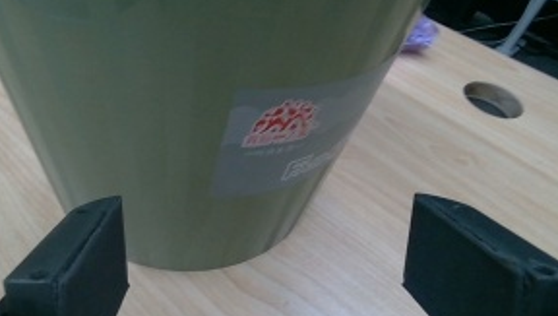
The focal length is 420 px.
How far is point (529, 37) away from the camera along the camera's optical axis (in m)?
1.912

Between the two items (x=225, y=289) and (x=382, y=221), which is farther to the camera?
(x=382, y=221)

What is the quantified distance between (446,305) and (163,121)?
0.303 feet

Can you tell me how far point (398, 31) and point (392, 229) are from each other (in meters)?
0.147

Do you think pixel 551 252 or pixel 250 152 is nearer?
pixel 250 152

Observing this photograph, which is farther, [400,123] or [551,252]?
[400,123]

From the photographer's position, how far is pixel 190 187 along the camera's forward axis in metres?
0.156

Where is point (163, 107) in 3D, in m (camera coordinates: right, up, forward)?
(-0.035, 0.015, 0.127)

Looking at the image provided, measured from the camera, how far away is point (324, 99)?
5.62 inches

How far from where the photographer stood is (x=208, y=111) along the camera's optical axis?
0.427 ft

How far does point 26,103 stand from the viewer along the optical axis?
0.464 ft

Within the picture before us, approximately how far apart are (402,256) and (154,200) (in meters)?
0.152

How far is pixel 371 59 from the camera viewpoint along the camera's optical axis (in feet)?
0.462

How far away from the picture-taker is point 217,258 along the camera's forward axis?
0.677 ft

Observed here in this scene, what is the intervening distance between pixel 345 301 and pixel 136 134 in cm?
14.3

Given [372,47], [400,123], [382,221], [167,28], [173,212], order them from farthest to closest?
[400,123] > [382,221] > [173,212] > [372,47] > [167,28]

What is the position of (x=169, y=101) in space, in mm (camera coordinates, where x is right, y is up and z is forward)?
(-33, 17, 125)

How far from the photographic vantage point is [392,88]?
14.39 inches

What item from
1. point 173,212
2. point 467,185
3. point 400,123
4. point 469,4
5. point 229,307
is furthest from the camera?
point 469,4

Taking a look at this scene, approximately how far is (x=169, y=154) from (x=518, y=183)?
0.870 ft

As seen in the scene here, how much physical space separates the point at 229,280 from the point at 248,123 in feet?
0.352

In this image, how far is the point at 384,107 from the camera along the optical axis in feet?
1.132

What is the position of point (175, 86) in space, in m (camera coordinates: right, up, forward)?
(-0.030, 0.021, 0.122)
